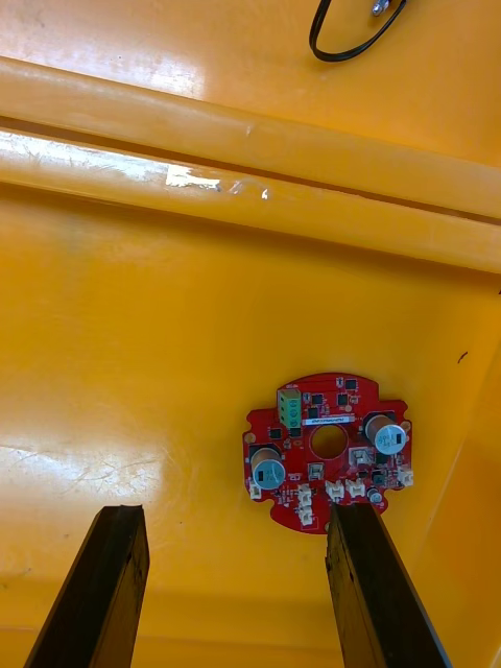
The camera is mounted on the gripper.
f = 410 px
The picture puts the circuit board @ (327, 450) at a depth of 0.223 meters.
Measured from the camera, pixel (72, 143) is 0.118 meters away.
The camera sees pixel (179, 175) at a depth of 0.122 meters.
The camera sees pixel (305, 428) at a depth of 0.216 meters.
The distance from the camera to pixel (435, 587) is 0.243 meters.
